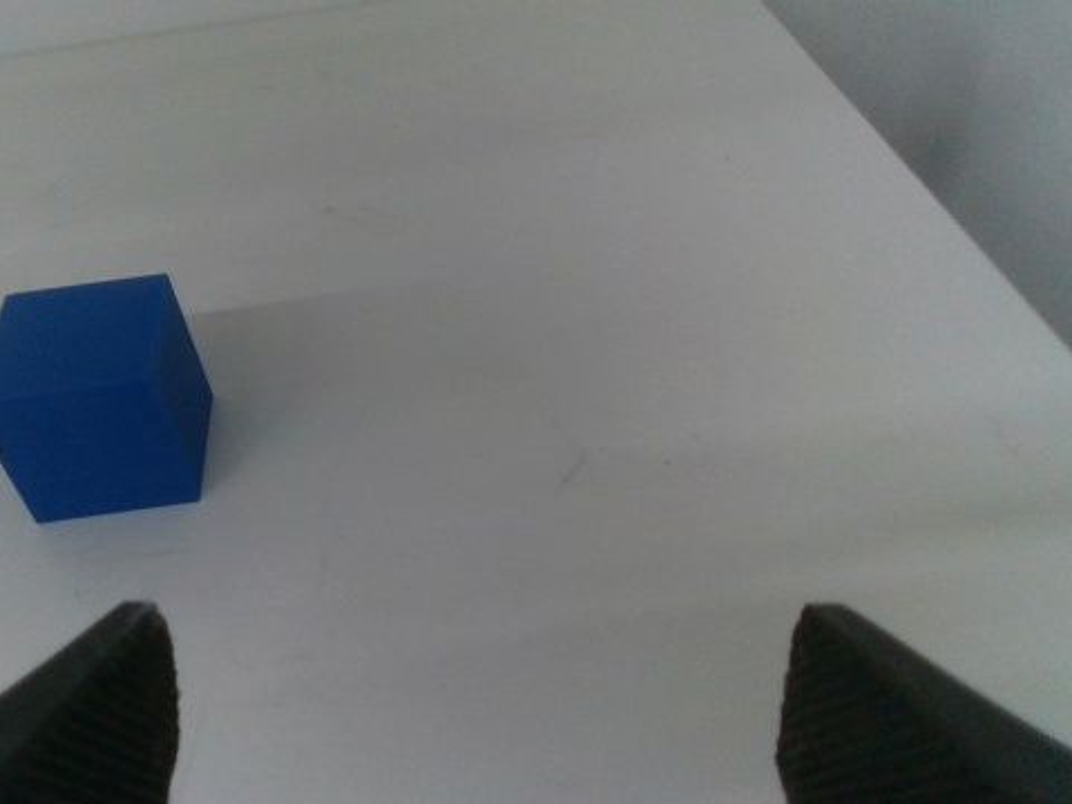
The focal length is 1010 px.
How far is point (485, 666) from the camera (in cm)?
25.8
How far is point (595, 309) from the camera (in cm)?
36.1
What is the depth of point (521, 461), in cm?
30.9
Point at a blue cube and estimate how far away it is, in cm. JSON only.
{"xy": [88, 398], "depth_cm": 27.7}
